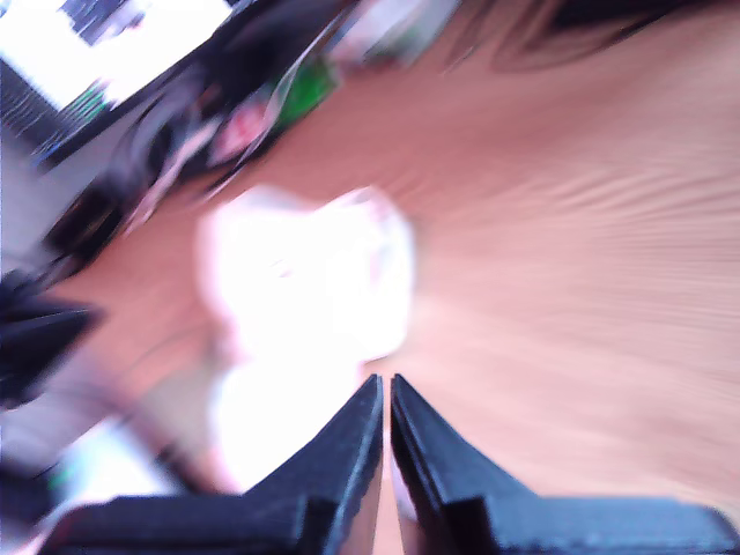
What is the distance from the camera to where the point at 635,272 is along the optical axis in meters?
0.261

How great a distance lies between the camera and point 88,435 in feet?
1.646

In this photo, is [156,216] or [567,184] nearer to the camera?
[567,184]

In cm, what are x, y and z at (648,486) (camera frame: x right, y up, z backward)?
(10.5, -8.0, -20.3)

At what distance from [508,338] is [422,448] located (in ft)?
0.659

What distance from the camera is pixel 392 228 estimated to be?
40.7cm

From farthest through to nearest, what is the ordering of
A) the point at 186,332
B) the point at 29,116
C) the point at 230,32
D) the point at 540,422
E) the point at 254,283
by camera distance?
the point at 29,116
the point at 230,32
the point at 186,332
the point at 254,283
the point at 540,422

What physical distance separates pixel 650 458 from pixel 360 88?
0.527 metres

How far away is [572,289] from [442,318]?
7.9 centimetres

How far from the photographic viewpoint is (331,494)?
0.077 metres

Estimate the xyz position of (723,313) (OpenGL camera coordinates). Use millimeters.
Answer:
(148, -14, -225)

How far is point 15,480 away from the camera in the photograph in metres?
0.436

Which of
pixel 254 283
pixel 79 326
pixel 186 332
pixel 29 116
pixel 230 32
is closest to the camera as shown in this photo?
pixel 79 326

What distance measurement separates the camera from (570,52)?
41.4 cm

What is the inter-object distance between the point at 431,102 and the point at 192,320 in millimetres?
313

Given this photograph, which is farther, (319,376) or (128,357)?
(128,357)

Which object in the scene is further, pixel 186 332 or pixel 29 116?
pixel 29 116

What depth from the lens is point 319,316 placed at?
38.4 cm

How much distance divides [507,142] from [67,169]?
2.740 ft

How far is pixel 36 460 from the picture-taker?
47.4 centimetres

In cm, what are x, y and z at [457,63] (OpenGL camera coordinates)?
(7.8, 21.4, -51.8)

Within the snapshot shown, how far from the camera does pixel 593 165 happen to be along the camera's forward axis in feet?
1.057

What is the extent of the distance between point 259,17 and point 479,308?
1.653ft
